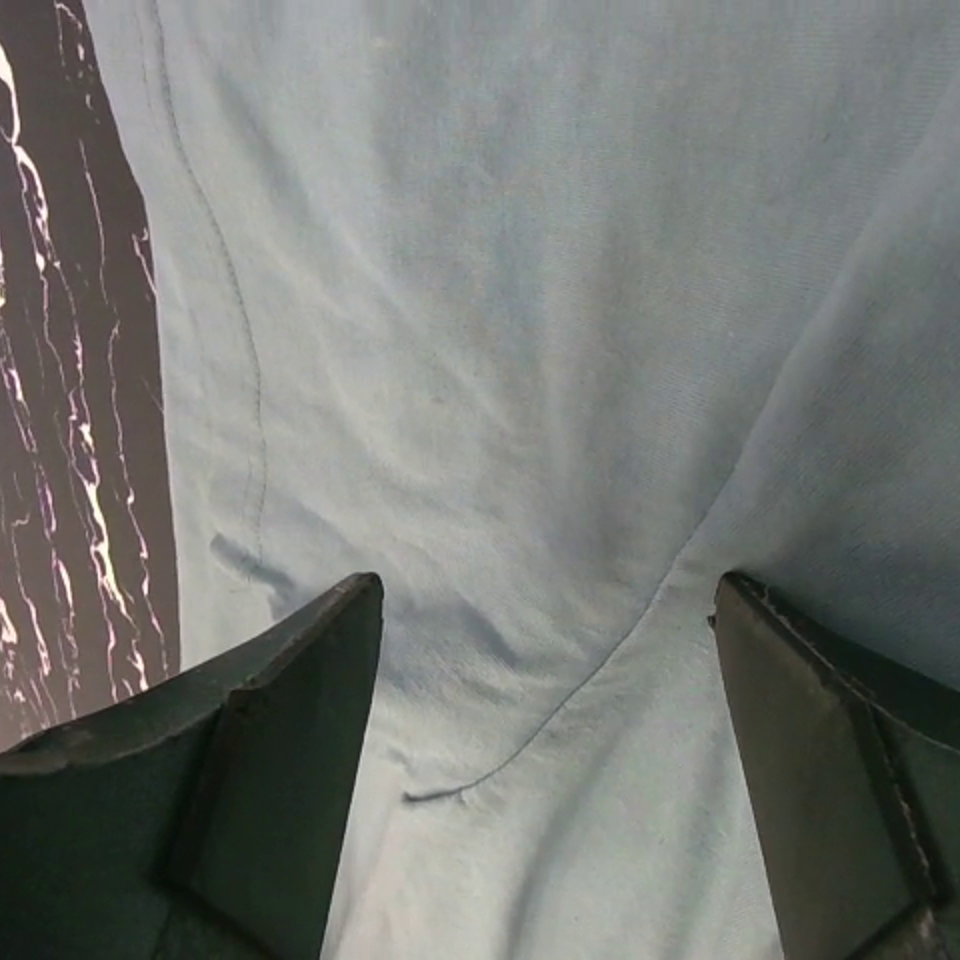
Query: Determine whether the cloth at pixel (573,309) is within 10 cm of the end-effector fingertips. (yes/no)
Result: Yes.
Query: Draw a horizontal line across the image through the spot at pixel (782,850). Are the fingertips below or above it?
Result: Above.
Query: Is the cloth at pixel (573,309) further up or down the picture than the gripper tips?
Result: Up.
